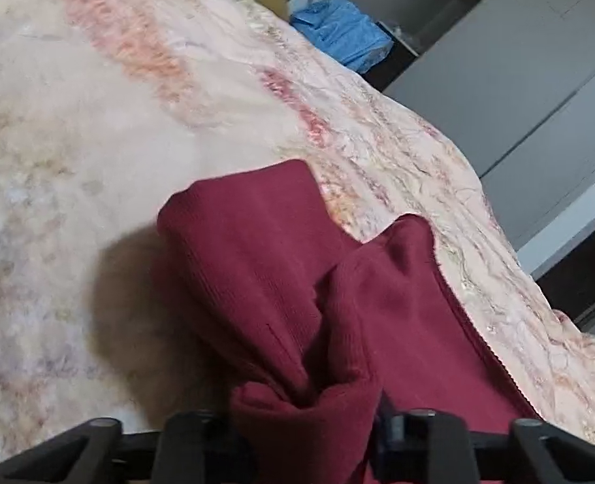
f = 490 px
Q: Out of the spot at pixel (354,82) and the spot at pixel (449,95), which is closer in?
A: spot at pixel (354,82)
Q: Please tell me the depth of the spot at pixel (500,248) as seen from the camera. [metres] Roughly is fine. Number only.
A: 1.4
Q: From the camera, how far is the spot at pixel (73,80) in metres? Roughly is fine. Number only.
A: 0.2
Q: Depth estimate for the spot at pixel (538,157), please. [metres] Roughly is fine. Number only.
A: 2.7
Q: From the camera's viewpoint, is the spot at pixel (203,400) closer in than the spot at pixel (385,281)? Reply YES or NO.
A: YES.
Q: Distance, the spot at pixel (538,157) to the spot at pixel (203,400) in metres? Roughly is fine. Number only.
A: 3.0
